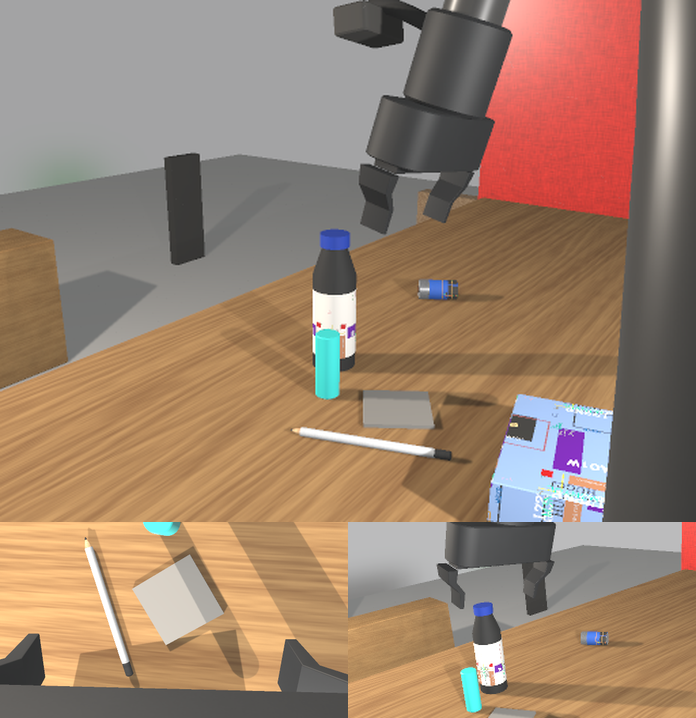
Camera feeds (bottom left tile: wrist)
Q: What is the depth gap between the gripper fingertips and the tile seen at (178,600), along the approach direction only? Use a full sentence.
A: Moving straight along its axis, the tool tip reaches the level of the tile seen at (178,600) after 16.7 centimetres.
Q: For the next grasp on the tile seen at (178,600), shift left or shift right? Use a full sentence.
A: Relative to my fingers, the tile seen at (178,600) is on my right.
